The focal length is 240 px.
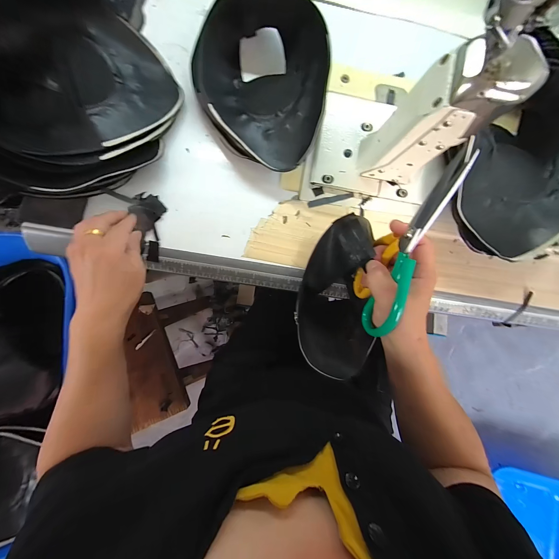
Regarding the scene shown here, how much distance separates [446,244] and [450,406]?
0.747ft

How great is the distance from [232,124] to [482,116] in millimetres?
280

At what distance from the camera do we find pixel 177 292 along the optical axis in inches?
41.45

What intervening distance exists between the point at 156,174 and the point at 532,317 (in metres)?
0.602

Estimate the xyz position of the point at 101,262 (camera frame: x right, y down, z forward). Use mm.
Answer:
(-193, -18, 264)

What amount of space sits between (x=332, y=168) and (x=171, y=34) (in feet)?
1.068

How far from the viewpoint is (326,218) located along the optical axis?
0.358m

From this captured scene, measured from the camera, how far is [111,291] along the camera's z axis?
268 mm

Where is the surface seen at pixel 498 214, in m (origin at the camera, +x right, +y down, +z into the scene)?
(0.275, -0.081, 0.306)

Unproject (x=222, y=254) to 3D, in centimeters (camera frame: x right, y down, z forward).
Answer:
(-8.0, -3.5, 34.3)

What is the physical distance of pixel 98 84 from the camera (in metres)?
0.304

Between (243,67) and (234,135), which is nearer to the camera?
(234,135)

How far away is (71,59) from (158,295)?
0.840 meters

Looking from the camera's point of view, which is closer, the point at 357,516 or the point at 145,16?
the point at 357,516

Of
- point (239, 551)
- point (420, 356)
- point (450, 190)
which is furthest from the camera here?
point (420, 356)

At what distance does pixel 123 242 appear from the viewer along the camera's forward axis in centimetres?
29.0

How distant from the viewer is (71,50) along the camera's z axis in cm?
29.3

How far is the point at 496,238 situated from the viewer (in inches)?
11.90

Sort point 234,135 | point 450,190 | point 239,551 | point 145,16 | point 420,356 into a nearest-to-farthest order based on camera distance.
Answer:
point 239,551, point 450,190, point 420,356, point 234,135, point 145,16

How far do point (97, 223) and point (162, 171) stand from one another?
11.6 centimetres

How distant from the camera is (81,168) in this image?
0.958 feet

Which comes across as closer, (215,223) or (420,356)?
(420,356)

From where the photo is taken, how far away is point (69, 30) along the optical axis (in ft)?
0.955
